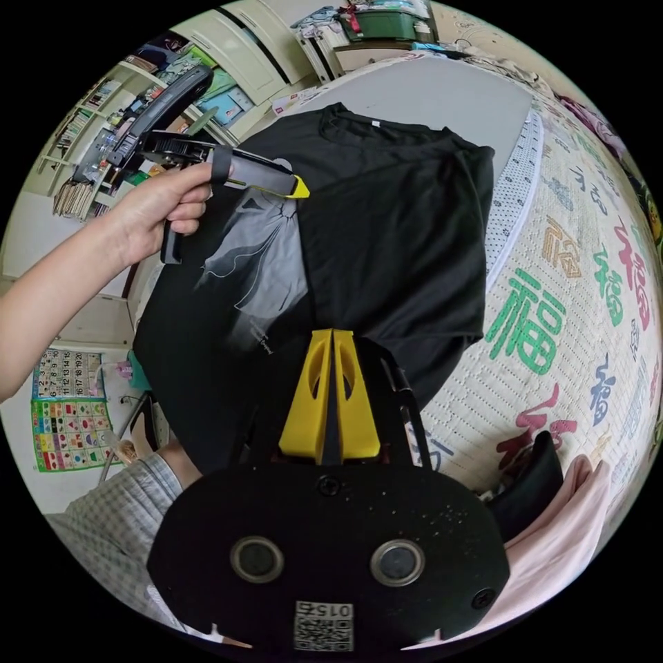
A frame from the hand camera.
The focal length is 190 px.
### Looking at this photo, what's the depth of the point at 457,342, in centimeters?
15.0 centimeters

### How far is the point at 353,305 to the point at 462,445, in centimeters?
17.1 centimeters

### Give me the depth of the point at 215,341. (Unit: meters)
0.230 meters

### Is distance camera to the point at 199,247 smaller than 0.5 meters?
yep

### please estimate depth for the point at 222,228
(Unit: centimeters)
24.6 centimeters

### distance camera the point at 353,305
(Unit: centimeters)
17.4 centimeters

